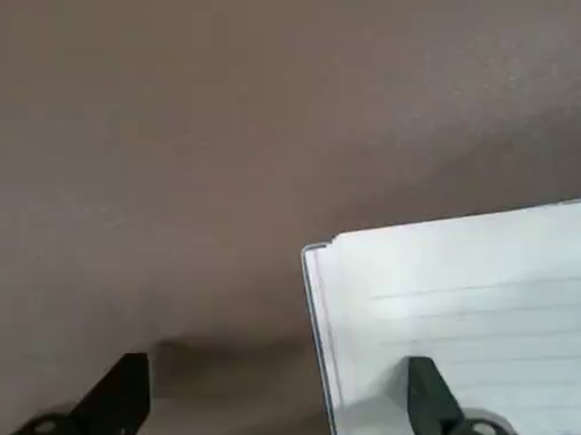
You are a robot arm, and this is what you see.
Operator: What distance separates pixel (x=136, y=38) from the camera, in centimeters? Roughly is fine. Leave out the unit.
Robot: 16
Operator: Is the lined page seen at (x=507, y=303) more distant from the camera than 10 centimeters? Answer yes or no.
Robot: Yes.
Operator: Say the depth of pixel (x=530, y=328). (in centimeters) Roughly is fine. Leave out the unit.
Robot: 14
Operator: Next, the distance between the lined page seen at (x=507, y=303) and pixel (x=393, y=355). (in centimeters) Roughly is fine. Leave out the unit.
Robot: 4
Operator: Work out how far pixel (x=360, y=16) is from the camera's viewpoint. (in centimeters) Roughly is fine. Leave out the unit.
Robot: 15
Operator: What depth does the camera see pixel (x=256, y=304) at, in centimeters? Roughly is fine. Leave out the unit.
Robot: 15
